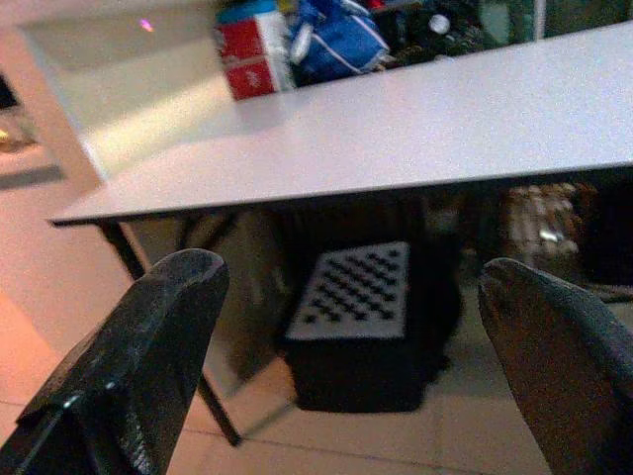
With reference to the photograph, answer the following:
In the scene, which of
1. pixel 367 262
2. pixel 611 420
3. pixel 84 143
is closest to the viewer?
pixel 611 420

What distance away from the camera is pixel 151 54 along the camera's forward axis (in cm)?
88.9

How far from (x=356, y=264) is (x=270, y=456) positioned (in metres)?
0.49

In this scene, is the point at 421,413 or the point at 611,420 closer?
the point at 611,420

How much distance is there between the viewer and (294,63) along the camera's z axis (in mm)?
1085

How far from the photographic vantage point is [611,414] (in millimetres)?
62

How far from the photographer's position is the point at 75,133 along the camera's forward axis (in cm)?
75.6

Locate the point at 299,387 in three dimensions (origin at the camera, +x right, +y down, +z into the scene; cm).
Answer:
(-4.9, 35.3, 94.4)

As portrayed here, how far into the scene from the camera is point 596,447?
0.208ft

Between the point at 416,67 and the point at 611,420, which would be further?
the point at 416,67

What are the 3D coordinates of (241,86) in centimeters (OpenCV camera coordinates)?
(-21.5, -41.2, 110.5)

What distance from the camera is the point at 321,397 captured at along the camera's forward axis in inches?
37.13

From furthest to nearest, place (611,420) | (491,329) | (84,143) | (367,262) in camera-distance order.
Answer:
(367,262)
(84,143)
(491,329)
(611,420)

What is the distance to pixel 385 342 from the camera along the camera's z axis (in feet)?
2.76

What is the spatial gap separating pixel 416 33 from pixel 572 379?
4.243ft

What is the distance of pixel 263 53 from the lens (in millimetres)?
1048

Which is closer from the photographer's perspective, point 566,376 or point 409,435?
point 566,376

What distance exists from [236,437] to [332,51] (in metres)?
0.99

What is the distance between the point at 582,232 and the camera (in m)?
1.06

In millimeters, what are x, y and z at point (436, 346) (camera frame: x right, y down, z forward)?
(283, 267, 977)

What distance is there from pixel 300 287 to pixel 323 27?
68.0cm

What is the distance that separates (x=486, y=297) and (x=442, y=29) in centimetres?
123.8

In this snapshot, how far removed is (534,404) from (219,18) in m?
1.18
